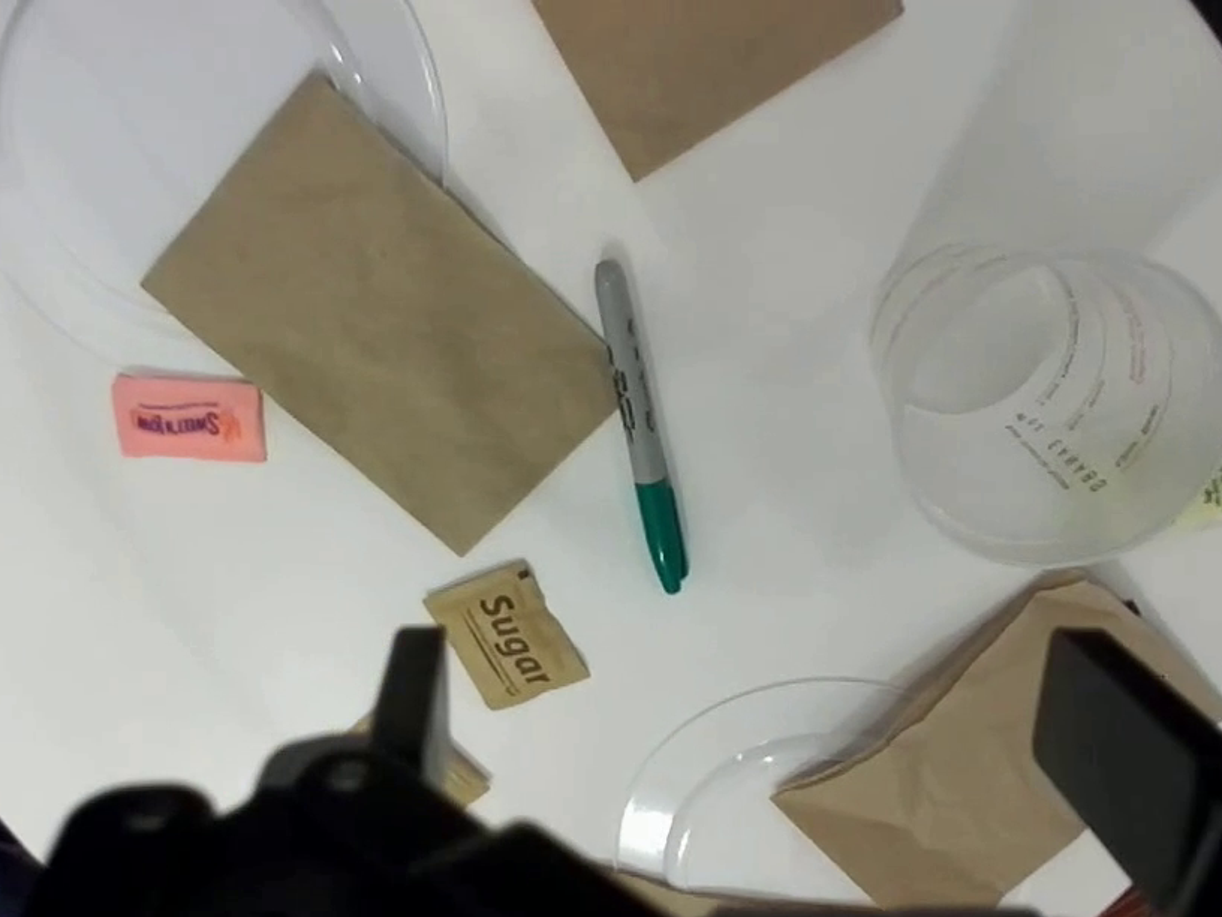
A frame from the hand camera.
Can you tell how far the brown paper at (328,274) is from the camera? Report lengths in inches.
The depth is 15.9 in.

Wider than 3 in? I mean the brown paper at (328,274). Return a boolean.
True

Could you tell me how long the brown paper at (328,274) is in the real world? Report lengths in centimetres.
16.1 cm.

